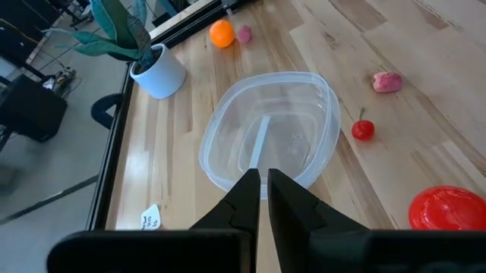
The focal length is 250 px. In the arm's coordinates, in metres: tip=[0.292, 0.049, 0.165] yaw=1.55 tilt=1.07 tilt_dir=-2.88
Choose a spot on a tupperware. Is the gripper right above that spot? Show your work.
Tupperware: pixel (271, 129)
Spot straight below the gripper: (340, 256)
Gap right in the picture ≈ -0.055 m
Gap up in the picture ≈ 0.171 m
Picture right, in the arm's axes = (cos(yaw), sin(yaw)) = (cos(1.55), sin(1.55)) = (0.021, 1.000)
Picture up, in the arm's axes = (-sin(yaw), cos(yaw)) = (-1.000, 0.021)
Move = gap right × picture right + gap up × picture up = -0.055 × (0.021, 1.000) + 0.171 × (-1.000, 0.021) = (-0.172, -0.051) m
Goal = tip + move = (0.292, 0.049) + (-0.172, -0.051) = (0.120, -0.002) m
Length of the move = √((-0.172)² + (-0.051)²) = 0.179 m
Lined up (within 0.02 m)? 0.179 ≥ 0.02, so no
